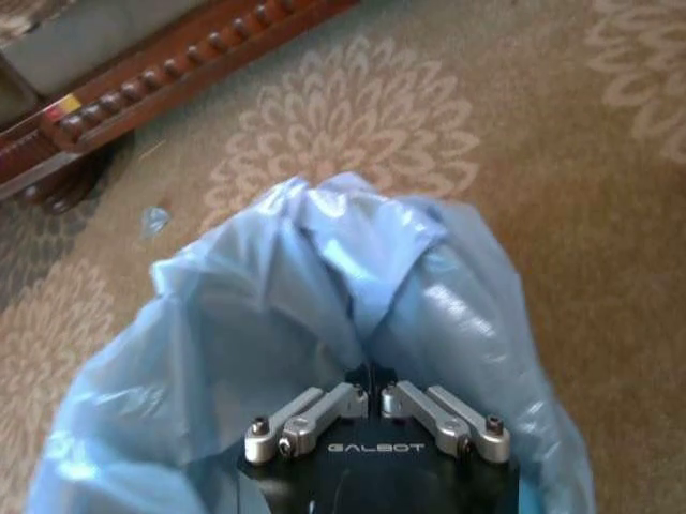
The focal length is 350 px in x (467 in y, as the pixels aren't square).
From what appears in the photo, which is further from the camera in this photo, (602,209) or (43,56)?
(43,56)

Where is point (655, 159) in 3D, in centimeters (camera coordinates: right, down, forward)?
(36.0, -9.2, 40.4)

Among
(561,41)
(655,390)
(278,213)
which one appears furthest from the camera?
(561,41)

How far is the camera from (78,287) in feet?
2.047

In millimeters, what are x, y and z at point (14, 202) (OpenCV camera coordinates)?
(-760, -105, 793)

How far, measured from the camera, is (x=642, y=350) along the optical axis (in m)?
0.343

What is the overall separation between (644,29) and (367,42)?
15.70 inches

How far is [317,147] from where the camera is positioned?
56.7 centimetres

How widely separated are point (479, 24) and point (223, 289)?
0.556 metres

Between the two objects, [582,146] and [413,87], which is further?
[413,87]

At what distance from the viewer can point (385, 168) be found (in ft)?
1.685

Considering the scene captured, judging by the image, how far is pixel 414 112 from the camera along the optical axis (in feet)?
1.750

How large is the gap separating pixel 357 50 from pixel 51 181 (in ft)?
2.022

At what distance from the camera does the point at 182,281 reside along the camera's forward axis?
175 millimetres

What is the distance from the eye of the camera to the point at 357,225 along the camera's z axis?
0.586ft

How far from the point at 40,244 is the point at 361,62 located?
69.7 centimetres

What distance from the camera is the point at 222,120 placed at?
66.4 centimetres

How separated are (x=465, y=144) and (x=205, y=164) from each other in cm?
44.9

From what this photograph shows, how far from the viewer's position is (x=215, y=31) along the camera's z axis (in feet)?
1.708

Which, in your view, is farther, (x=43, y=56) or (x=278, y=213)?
(x=43, y=56)

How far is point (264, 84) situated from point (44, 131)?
1.197 feet

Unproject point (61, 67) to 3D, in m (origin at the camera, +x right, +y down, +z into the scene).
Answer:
(-0.432, -0.223, 0.524)

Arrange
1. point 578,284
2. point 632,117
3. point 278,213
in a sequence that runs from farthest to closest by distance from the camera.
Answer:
1. point 632,117
2. point 578,284
3. point 278,213
